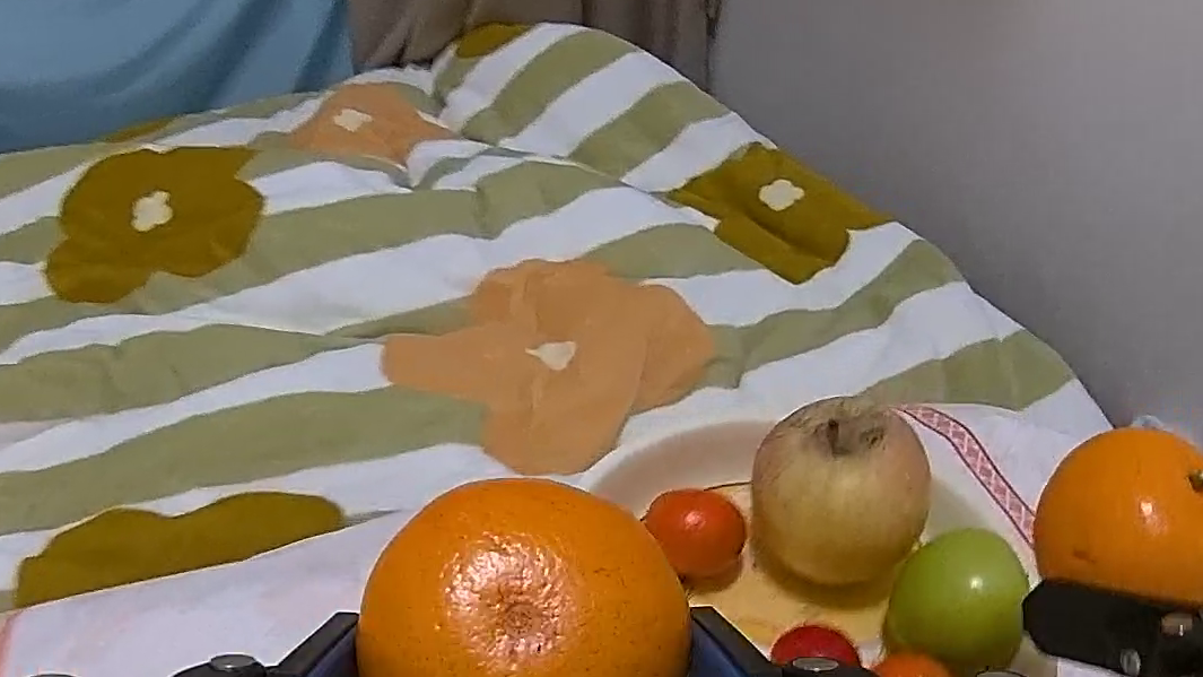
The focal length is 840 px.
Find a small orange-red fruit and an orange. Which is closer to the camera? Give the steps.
Small orange-red fruit: at (695, 532), depth ≈ 30.7 cm
Orange: at (525, 638), depth ≈ 12.5 cm
Comparison: 12.5 < 30.7
Closer to the camera: orange
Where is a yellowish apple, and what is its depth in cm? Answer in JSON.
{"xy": [842, 491], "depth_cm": 28.2}
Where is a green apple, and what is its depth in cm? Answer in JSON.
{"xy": [960, 600], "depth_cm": 26.2}
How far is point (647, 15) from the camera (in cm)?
132.9
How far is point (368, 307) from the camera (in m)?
0.749
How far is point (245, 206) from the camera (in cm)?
79.4
